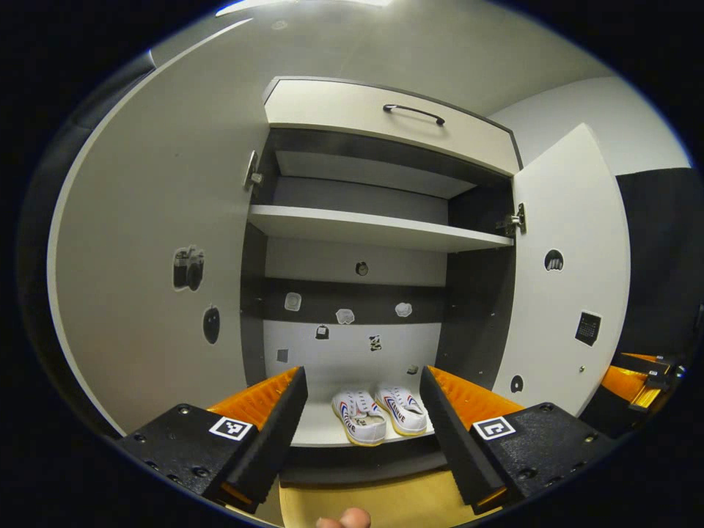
**How far away from the viewer does the bar handle near (414,111) sit, in millimeters?**
339

**What's the camera's distance to the open shoe cabinet near (379,229), in millimeters?**
371

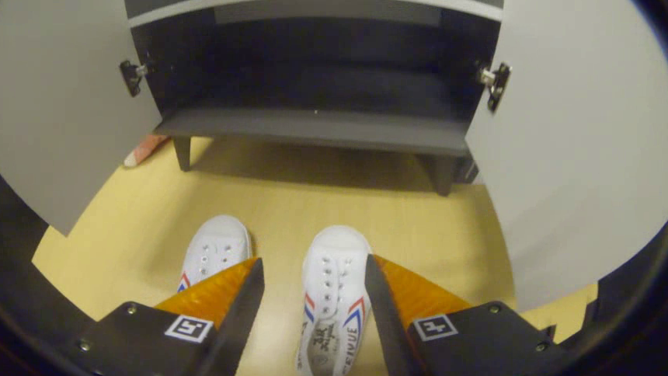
**How far away from the viewer does point (197,274) sit, in millimeters?**
250

**What's the camera's distance to the lowest cabinet shelf near (314,127), in millimeters?**
325

